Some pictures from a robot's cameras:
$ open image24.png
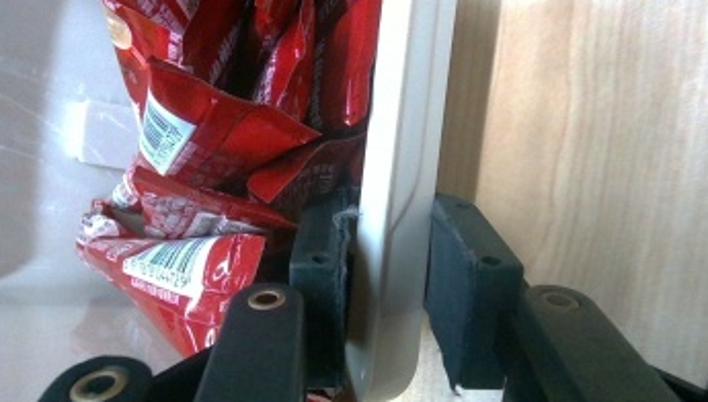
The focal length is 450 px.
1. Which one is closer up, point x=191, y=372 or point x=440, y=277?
point x=191, y=372
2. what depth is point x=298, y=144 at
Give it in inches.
3.8
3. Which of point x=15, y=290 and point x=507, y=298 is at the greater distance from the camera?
point x=15, y=290
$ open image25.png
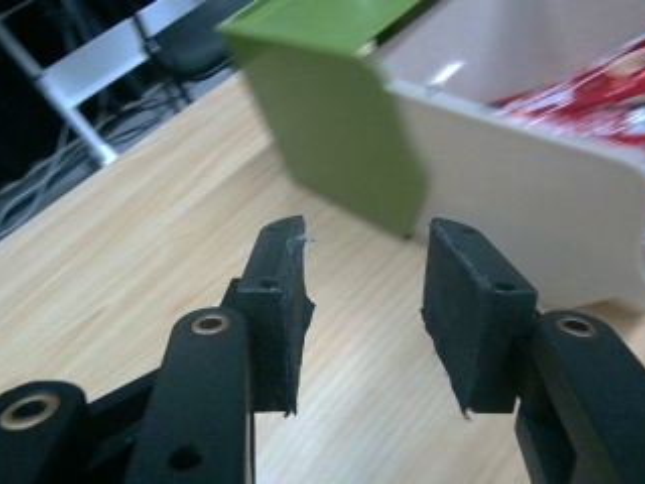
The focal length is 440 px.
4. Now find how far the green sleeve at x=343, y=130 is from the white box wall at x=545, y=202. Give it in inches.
4.4
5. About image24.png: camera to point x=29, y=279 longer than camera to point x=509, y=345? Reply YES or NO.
YES
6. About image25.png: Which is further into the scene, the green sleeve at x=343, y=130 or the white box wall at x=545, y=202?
green sleeve
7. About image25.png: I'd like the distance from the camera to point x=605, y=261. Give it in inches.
6.4
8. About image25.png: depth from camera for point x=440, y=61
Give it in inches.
9.6
